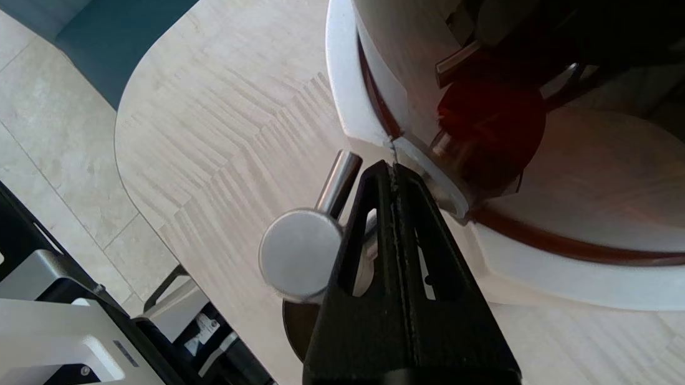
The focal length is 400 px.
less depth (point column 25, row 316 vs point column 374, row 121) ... point column 374, row 121
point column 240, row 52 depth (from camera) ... 461 mm
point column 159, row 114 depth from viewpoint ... 461 mm
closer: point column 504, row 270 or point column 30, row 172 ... point column 504, row 270
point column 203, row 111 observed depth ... 451 mm
